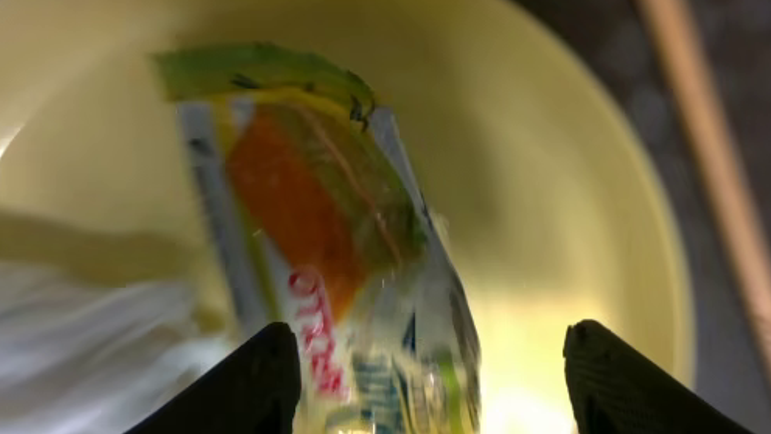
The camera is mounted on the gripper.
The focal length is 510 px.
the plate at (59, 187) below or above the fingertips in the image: above
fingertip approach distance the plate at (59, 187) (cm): 2.8
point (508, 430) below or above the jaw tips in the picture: below
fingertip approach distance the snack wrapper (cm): 1.6
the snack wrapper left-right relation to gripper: left
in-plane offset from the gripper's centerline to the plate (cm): left by 8.2, then up by 1.9
